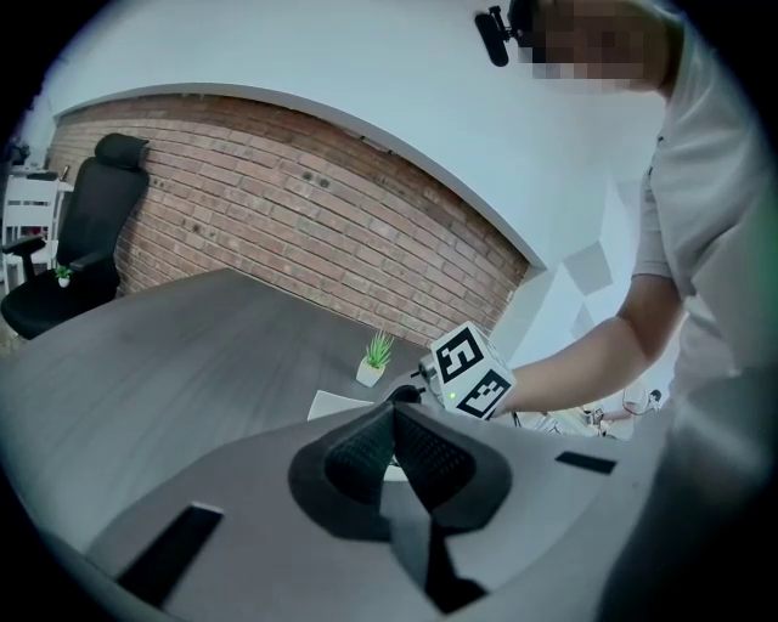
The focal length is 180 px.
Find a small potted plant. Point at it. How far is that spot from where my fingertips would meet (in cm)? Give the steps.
Where the fingertips would meet: at (402, 396), depth: about 11.0 cm
Small potted plant: at (373, 363), depth: about 39.6 cm
Forward = object depth - fingertip depth = 39.6 - 11.0 = 28.6 cm
Right of the fingertips: about -4.3 cm
Down from the fingertips: about 6.2 cm
Total distance = sqrt(forward^2 + right^2 + down^2) = sqrt(28.6^2 + (-4.3)^2 + 6.2^2) = 29.6 cm
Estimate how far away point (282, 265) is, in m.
0.64
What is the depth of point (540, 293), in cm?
75.3
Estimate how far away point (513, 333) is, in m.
0.82
